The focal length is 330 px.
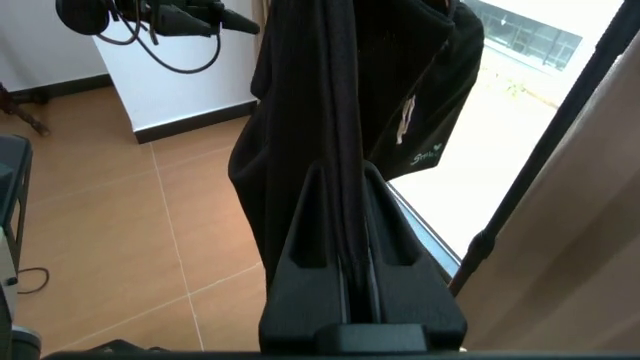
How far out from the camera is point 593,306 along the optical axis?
642 mm

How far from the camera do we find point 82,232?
1.462 meters

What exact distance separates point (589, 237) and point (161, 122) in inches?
80.52

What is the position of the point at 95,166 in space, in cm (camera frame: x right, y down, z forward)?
(-123.8, -6.9, 176.9)

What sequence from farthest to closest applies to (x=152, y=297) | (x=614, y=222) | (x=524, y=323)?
(x=152, y=297) > (x=524, y=323) > (x=614, y=222)

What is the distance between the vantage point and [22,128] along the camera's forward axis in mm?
1974

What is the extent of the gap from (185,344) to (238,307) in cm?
21.6

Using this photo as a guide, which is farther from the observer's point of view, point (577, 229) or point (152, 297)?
point (152, 297)

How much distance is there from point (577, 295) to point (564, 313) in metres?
0.073

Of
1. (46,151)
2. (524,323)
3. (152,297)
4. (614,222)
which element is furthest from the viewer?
(46,151)

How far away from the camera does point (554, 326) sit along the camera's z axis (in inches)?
29.33

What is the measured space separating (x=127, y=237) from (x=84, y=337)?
436 mm

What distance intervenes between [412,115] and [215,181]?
1315 millimetres

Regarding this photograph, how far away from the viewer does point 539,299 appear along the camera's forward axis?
30.01 inches

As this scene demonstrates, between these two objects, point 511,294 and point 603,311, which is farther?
point 511,294

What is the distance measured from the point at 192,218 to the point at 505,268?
129.9 centimetres

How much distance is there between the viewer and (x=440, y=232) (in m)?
1.426

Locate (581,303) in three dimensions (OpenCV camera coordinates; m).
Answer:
(0.549, 0.261, 0.665)

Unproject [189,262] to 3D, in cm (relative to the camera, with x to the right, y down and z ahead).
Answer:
(-55.1, 35.8, 137.1)

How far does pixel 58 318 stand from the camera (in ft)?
3.891

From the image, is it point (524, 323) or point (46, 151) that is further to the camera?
point (46, 151)

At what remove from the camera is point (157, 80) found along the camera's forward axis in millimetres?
1797

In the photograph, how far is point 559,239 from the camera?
26.06 inches
